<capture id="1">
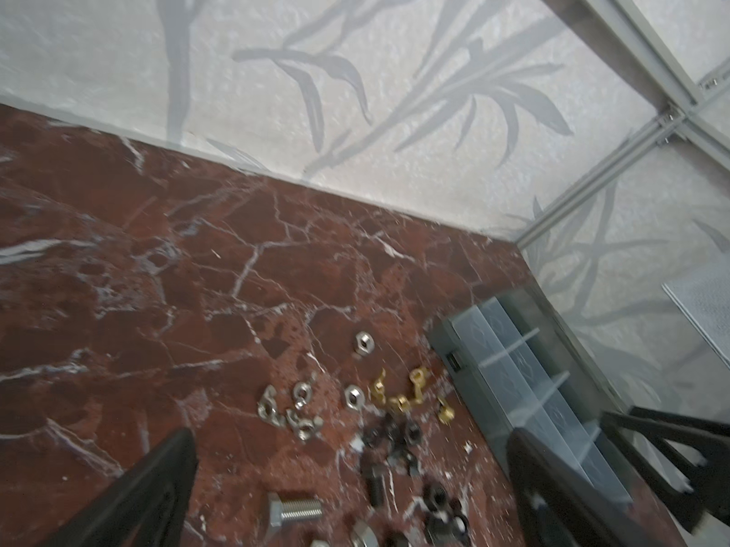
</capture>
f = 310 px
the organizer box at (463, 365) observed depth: 0.416 m.
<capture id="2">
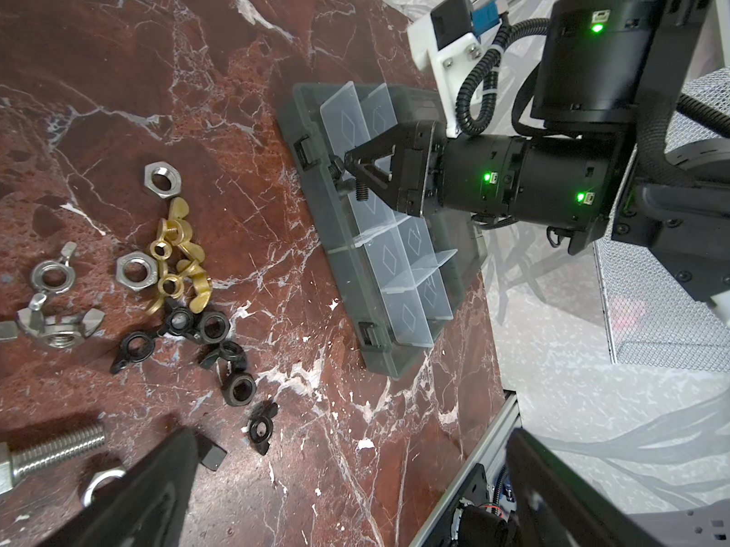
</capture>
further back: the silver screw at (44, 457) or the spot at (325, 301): The spot at (325, 301).
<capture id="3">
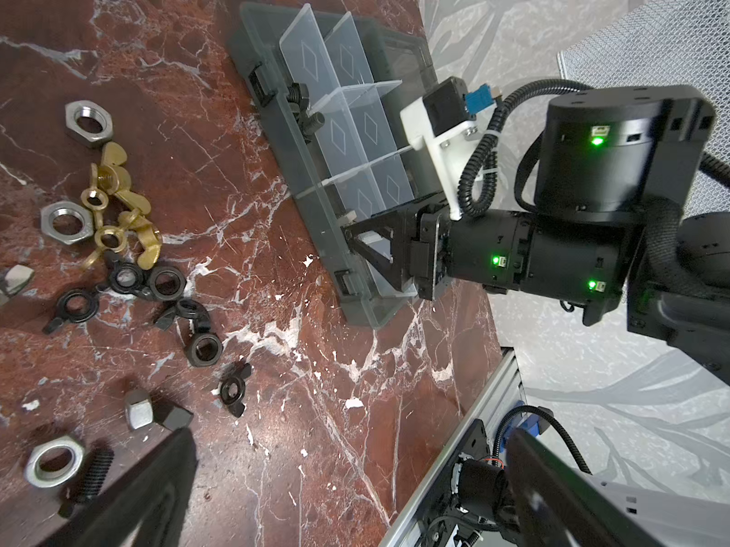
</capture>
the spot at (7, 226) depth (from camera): 0.172 m.
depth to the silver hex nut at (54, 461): 0.173 m.
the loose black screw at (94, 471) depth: 0.179 m.
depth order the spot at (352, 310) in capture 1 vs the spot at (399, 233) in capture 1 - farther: The spot at (399, 233) in capture 1.
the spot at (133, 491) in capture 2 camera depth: 0.067 m.
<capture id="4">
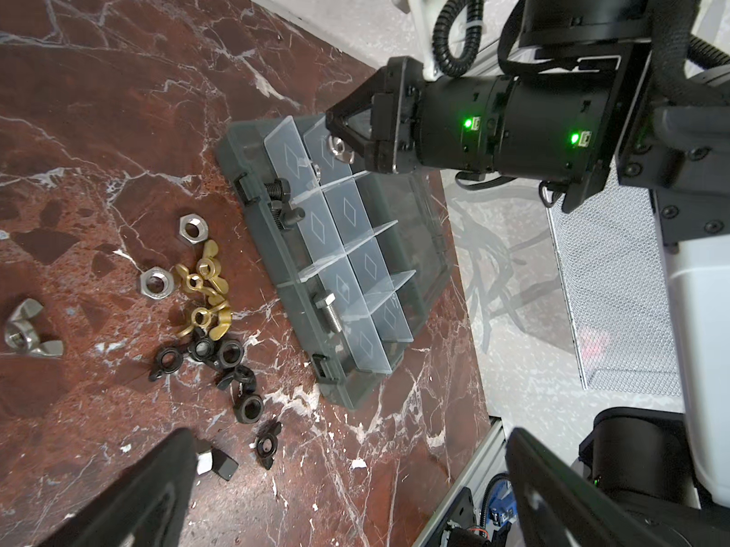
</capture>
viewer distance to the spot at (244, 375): 0.286 m.
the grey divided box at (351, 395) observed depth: 0.341 m.
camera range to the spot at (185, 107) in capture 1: 0.411 m.
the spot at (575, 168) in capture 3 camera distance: 0.174 m.
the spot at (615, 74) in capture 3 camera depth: 0.460 m.
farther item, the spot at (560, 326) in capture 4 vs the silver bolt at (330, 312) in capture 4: The spot at (560, 326) in capture 4.
